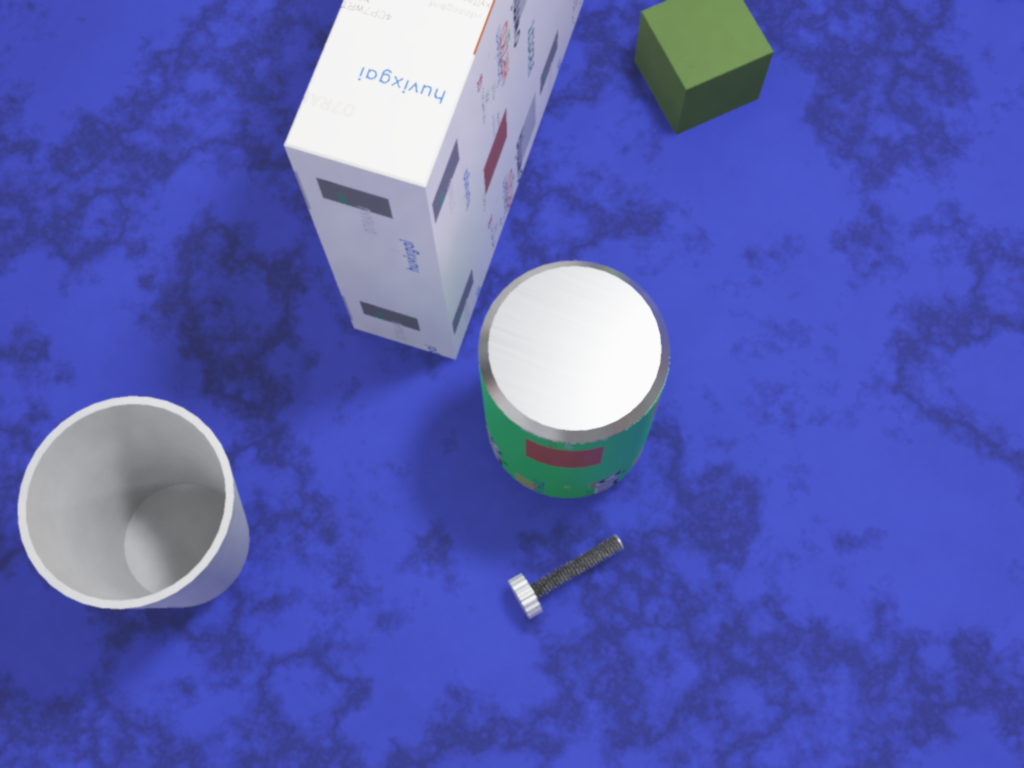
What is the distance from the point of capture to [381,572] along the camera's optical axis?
1.997 feet

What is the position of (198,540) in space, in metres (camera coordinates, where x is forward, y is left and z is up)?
(0.610, 0.140, -0.070)

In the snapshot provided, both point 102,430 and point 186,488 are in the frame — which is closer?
point 102,430

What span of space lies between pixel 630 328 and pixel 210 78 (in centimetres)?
28.3

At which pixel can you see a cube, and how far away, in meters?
(701,58), 0.629 meters

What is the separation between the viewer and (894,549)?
0.609 metres

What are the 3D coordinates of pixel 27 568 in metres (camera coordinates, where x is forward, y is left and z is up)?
(0.612, 0.217, -0.083)

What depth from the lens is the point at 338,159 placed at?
0.457 m

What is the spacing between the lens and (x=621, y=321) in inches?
20.66

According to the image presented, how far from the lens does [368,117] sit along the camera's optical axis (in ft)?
1.513

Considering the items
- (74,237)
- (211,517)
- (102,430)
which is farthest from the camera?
(74,237)

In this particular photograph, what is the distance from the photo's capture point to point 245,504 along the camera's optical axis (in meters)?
0.618

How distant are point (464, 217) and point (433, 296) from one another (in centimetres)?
3.6

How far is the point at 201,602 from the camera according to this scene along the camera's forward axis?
598 mm

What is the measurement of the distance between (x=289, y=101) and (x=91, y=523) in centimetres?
23.2

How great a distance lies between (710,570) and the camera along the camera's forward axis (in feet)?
1.991

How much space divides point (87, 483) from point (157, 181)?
0.170 metres

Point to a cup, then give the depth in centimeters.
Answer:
[133, 508], 61.1 centimeters

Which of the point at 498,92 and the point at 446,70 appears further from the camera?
the point at 498,92
